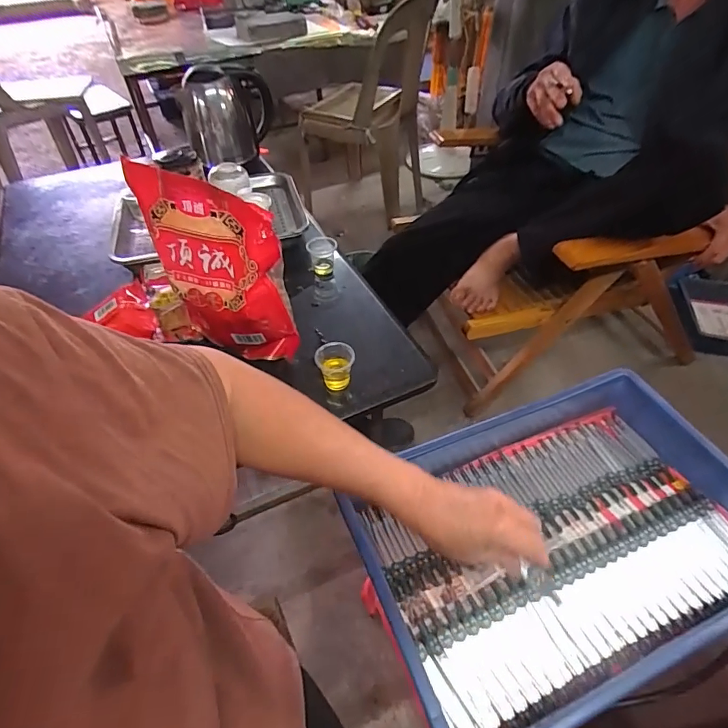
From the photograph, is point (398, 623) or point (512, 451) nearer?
point (398, 623)

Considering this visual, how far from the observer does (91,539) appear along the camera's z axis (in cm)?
17.1

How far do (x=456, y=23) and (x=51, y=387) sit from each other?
199.3cm

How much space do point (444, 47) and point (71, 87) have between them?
1.462 metres

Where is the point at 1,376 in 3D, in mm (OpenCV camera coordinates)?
(-130, 5, 166)

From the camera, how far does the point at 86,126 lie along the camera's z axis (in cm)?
172.9

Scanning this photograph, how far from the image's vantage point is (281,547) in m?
0.994

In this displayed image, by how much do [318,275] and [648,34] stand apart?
0.828 m

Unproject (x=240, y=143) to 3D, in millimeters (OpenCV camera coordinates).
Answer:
(-285, -509, 1072)

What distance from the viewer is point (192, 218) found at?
51.8cm

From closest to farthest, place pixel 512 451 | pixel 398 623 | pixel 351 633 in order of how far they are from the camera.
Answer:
pixel 398 623
pixel 512 451
pixel 351 633

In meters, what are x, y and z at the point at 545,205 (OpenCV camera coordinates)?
(0.374, -0.326, 0.960)

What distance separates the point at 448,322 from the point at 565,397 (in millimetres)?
836

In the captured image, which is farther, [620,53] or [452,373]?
[452,373]

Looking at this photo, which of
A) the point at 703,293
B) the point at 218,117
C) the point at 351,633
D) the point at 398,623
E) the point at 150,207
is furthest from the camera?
the point at 703,293

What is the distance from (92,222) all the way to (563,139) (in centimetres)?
102.6

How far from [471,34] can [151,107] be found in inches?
57.09

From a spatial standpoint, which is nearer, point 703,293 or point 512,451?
point 512,451

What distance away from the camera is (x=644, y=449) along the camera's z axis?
608mm

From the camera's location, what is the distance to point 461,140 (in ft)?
3.879

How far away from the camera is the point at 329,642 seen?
878mm

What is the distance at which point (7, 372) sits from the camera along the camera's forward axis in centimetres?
16.9

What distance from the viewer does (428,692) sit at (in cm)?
39.4
